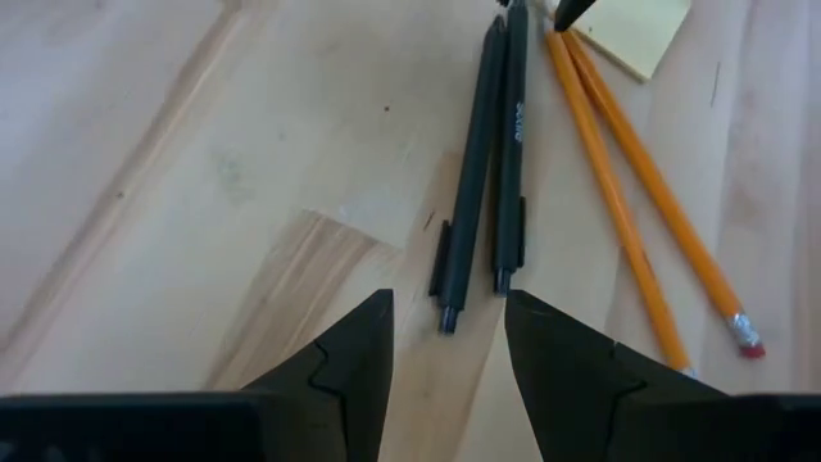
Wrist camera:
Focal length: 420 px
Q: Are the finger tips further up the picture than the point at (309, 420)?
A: Yep.
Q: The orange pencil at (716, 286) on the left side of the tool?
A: Nope.
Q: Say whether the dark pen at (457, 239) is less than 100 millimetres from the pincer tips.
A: Yep.
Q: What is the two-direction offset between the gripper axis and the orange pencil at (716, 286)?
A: Move the gripper 0.121 metres to the right and 0.027 metres down.
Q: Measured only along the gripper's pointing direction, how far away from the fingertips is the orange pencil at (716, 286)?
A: 0.064 metres more.
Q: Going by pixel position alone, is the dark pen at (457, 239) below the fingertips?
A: Nope.
